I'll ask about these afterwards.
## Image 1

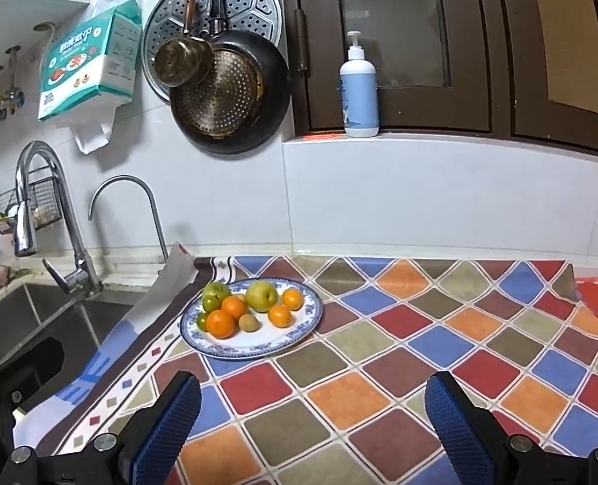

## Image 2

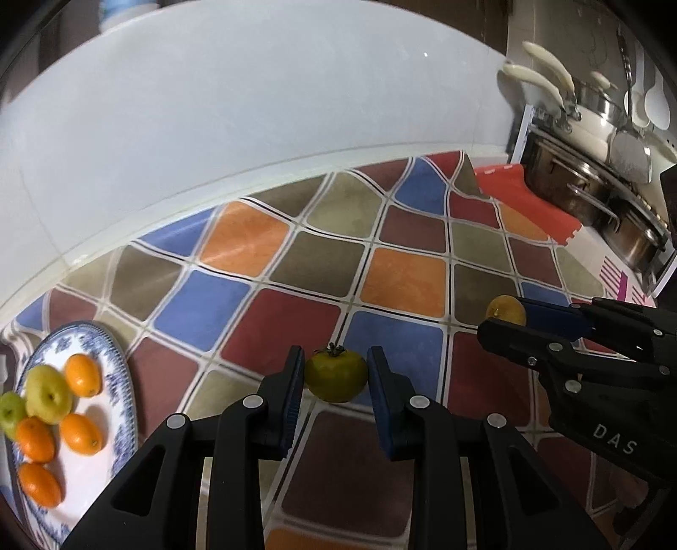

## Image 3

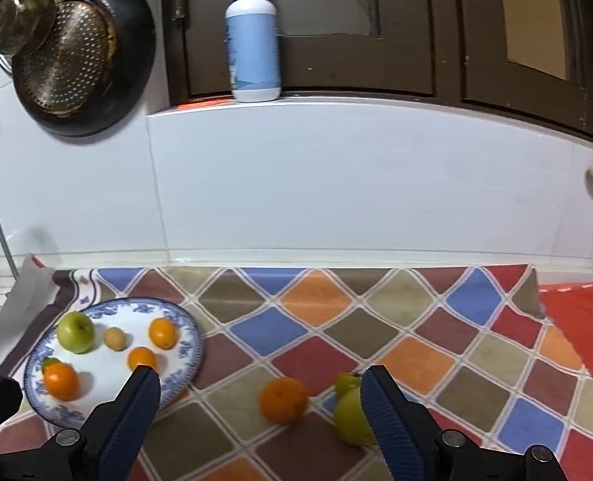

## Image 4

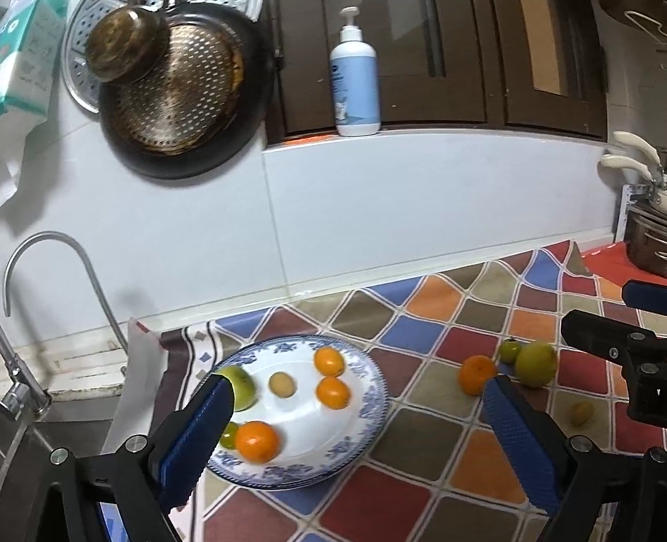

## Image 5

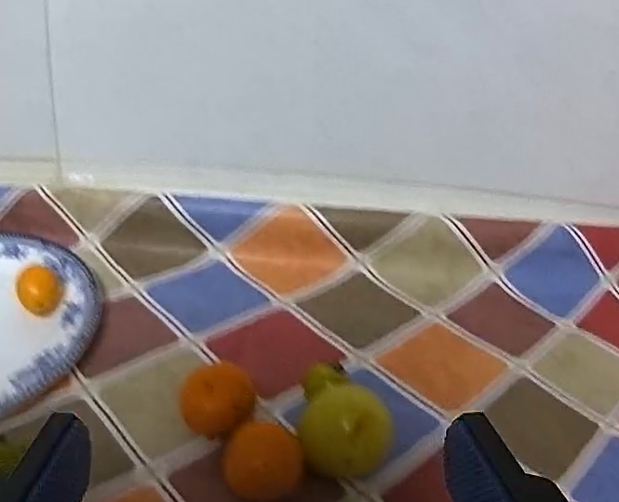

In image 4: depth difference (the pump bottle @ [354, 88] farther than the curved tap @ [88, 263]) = 7.9 cm
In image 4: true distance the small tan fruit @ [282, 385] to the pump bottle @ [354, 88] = 36.3 cm
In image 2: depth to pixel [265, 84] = 17.1 cm
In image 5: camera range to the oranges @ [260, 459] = 24.9 cm
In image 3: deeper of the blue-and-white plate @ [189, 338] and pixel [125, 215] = Pixel [125, 215]
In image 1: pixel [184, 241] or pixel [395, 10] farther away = Pixel [184, 241]
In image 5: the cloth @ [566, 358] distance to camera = 37.5 cm
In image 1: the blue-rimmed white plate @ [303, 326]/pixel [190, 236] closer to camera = The blue-rimmed white plate @ [303, 326]
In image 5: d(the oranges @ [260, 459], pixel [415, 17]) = 31.5 cm
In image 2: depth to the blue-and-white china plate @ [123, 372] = 13.1 cm
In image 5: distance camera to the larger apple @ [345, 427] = 25.9 cm
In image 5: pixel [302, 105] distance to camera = 42.7 cm
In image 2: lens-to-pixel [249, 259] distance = 22.3 cm
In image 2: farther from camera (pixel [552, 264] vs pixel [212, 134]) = Pixel [552, 264]
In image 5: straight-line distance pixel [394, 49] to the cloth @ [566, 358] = 25.4 cm
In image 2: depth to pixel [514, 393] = 13.8 cm
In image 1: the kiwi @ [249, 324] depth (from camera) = 45.3 cm
